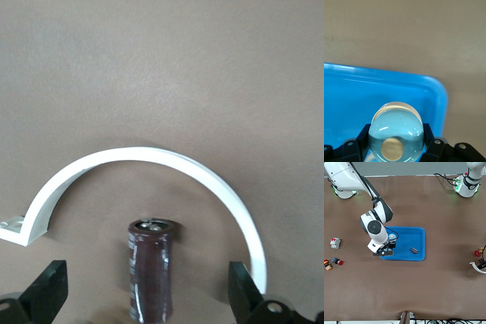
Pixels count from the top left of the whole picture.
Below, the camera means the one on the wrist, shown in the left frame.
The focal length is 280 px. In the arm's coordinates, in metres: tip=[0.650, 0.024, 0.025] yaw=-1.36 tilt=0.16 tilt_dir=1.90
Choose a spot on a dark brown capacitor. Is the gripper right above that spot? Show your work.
Dark brown capacitor: pixel (150, 272)
Going straight down, the gripper lands at: (149, 274)
Gap right in the picture: about 0.001 m
Gap up in the picture: about 0.001 m
Picture right, in the arm's axes = (cos(yaw), sin(yaw)) = (cos(-1.36), sin(-1.36)) = (0.209, -0.978)
Picture up, in the arm's axes = (-sin(yaw), cos(yaw)) = (0.978, 0.209)
Move = gap right * picture right + gap up * picture up = 0.001 * (0.209, -0.978) + 0.001 * (0.978, 0.209) = (0.001, -0.001) m
New position = tip + move = (0.650, 0.024) + (0.001, -0.001) = (0.651, 0.023) m
Distance to move = sqrt(0.001^2 + (-0.001)^2) = 0.001 m
Lined up (within 0.02 m)? 0.001 < 0.02, so yes
